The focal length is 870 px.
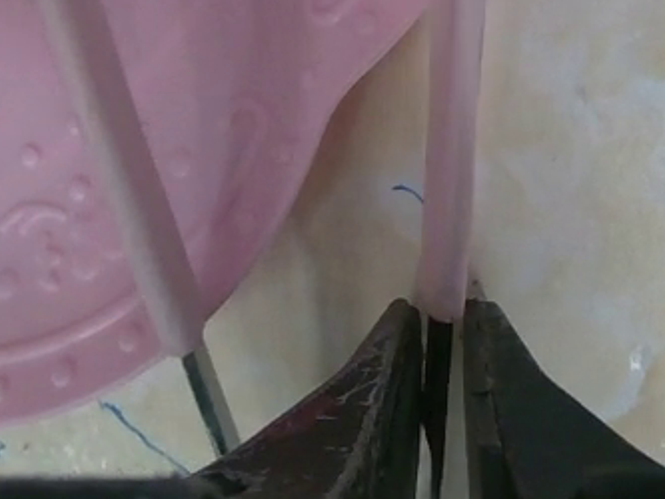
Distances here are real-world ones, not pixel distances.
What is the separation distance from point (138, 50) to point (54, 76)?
0.052 feet

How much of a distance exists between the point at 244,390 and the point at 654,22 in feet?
0.32

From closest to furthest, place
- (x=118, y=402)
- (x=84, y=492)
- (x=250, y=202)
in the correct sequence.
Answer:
(x=84, y=492)
(x=250, y=202)
(x=118, y=402)

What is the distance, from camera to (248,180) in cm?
14.2

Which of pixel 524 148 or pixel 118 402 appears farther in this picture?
pixel 118 402

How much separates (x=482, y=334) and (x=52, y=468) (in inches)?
3.58

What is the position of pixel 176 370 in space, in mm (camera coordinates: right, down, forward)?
(-27, 22, 164)

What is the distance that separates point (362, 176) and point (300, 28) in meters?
0.03

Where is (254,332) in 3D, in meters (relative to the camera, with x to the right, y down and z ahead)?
(-0.013, 0.015, 0.160)

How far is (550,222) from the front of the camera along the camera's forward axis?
147 millimetres

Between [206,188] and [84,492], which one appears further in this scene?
[206,188]

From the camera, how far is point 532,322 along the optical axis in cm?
15.0

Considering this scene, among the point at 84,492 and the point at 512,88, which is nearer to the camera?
the point at 84,492

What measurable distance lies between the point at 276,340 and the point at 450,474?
0.04 metres

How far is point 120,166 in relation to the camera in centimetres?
15.1

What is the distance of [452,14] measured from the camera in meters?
0.14

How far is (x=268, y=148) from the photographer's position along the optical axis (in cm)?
14.1

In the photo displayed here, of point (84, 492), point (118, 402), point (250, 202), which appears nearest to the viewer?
point (84, 492)

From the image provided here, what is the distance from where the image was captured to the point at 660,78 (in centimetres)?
14.0

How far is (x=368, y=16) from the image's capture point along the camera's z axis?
13.6cm

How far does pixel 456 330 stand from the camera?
15.0cm

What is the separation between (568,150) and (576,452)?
0.248ft

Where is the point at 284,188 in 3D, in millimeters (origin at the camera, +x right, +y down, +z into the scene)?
(-7, -10, 138)
